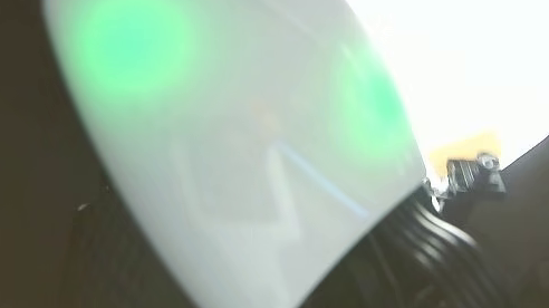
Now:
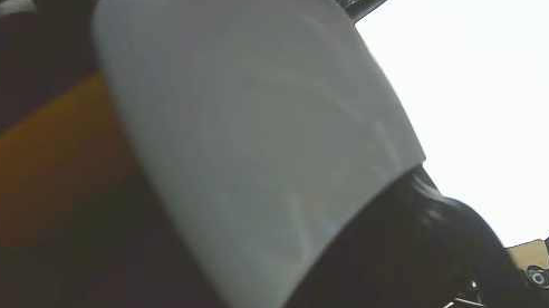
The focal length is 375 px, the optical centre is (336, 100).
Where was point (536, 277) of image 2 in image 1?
[486, 162]
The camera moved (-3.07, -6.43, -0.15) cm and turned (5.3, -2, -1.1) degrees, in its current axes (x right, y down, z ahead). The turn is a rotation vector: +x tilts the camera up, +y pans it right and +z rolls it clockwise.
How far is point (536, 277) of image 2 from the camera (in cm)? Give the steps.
Match in image 1: (486, 162)
Lens distortion: too large to triangulate
Estimated depth ≈ 30.2 cm
